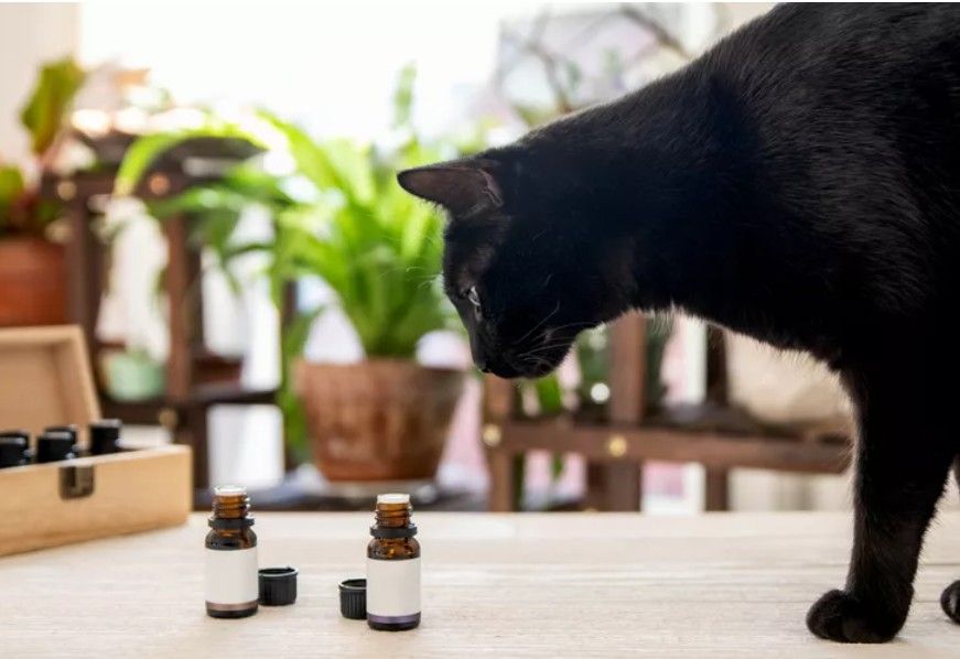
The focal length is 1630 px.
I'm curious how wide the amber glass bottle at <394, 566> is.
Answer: Around 2.5 centimeters across.
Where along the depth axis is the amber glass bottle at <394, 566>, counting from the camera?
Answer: The amber glass bottle at <394, 566> sits about 79.7 centimeters away.
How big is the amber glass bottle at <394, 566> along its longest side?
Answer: 6.7 centimeters, roughly.
